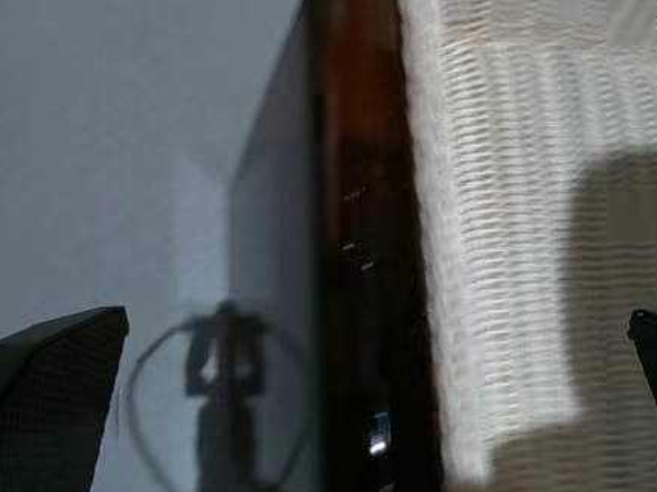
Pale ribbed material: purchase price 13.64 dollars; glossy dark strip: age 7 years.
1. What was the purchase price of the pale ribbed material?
The purchase price of the pale ribbed material was 13.64 dollars.
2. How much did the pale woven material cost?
The photo can't show what the woven material cost.
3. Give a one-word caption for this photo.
Closeup
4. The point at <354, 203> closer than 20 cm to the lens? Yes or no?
no
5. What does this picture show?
A close view of a glossy dark reddish-brown strip between a plain grey surface with a shadow on it and a pale ribbed woven material, with black gripper parts at the edges.
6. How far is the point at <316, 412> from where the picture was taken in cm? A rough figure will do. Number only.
29
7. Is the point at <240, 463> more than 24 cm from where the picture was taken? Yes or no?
yes
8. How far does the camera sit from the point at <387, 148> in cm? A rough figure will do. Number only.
28
